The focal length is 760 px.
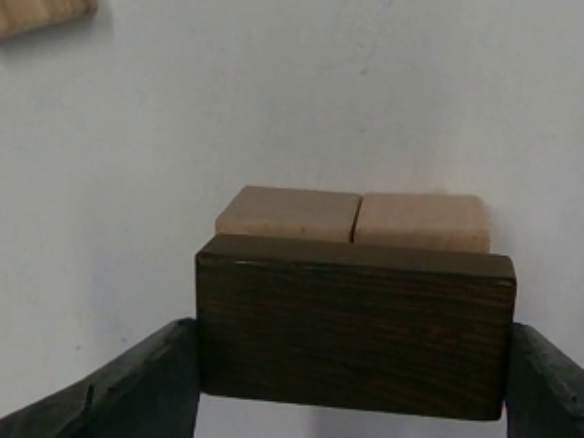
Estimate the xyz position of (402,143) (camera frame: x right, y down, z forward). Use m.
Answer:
(0.028, -0.019, 0.188)

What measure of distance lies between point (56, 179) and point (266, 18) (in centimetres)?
7.0

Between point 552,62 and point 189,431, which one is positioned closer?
point 189,431

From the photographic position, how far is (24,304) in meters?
0.22

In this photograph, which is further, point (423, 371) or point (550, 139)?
point (550, 139)

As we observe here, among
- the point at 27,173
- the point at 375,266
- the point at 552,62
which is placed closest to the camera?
the point at 375,266

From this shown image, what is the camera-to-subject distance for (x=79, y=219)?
0.681ft

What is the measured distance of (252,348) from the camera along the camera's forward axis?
14.5 cm

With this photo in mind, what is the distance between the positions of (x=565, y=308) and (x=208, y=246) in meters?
0.10

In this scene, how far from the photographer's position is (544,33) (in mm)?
174

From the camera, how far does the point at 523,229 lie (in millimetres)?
189

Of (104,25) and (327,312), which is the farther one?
(104,25)

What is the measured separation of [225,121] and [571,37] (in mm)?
87

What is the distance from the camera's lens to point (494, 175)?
186 mm

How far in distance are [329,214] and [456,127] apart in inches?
1.62

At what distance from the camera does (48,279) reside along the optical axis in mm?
215

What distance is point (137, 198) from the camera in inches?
8.00

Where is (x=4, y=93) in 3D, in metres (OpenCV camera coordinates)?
(-0.072, -0.032, 0.200)

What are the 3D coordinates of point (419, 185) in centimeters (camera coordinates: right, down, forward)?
(3.3, -0.9, 19.0)

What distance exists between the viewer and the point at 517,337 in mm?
131

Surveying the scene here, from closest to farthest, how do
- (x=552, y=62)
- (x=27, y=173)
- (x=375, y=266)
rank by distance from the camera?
(x=375, y=266)
(x=552, y=62)
(x=27, y=173)

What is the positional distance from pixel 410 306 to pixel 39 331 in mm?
126

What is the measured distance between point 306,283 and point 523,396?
4.4 cm
